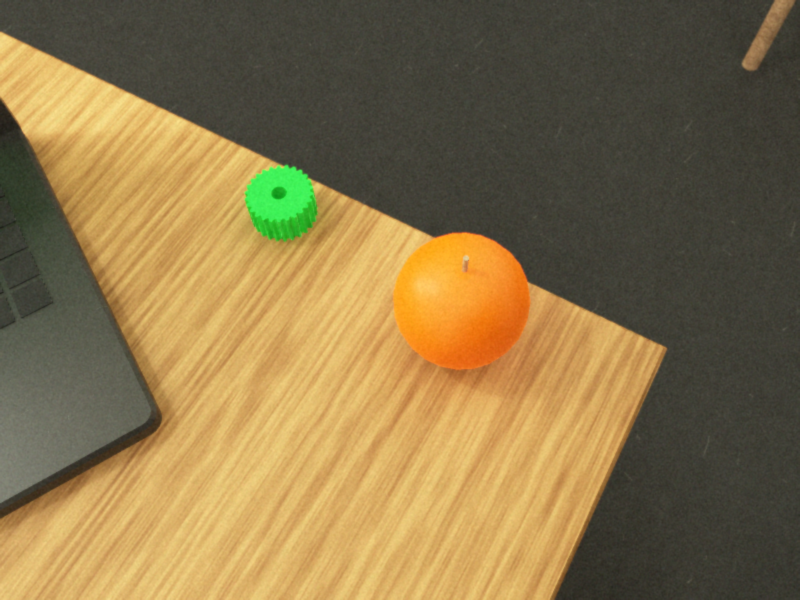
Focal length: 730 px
Q: What depth would a depth sensor at the camera report for the spot at pixel 587,432?
A. 23.4 cm
B. 48.8 cm
C. 33.8 cm
D. 70.4 cm
A: C
Q: Measure the straight-line distance from the spot at pixel 418,167 to the gear located at 281,203.
A. 31.2 cm
B. 18.8 cm
C. 86.2 cm
D. 51.9 cm
A: C
Q: How far off is the gear located at 281,203 from whoever took this picture?
A. 37.7 cm
B. 115.7 cm
C. 66.1 cm
A: A
Q: Would you say the spot at pixel 51,342 or the spot at pixel 69,197 is farther from the camera?
A. the spot at pixel 51,342
B. the spot at pixel 69,197
A: B
Q: I want to know how far the spot at pixel 112,447 is from the camera.
A. 32.9 cm
B. 15.5 cm
A: A
Q: What depth does the camera see the spot at pixel 0,274 at?
A. 4.8 cm
B. 18.7 cm
C. 9.5 cm
D. 37.0 cm
A: D
Q: please estimate depth for the spot at pixel 196,435
A. 52.1 cm
B. 34.1 cm
A: B
Q: Work out how far the spot at pixel 418,167 is from the camera's viewpoint.
A. 256.0 cm
B. 1132.1 cm
C. 538.4 cm
D. 121.7 cm
A: D
